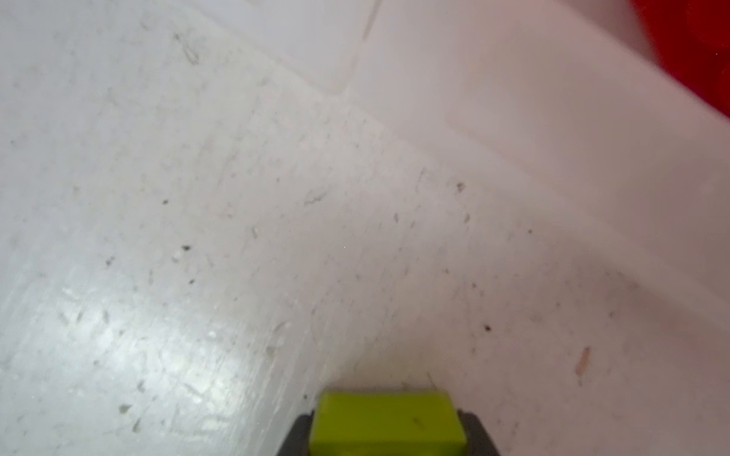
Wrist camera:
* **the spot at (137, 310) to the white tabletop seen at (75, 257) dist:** 1.8 centimetres
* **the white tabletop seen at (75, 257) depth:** 9.7 centimetres
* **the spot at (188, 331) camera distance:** 10.0 centimetres
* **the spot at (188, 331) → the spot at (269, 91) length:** 5.7 centimetres
